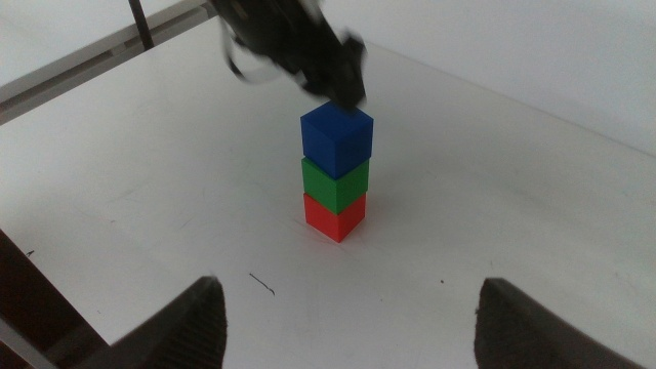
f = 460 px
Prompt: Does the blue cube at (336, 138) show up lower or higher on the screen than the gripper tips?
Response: higher

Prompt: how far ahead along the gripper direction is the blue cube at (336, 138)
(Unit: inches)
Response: 11.7 inches

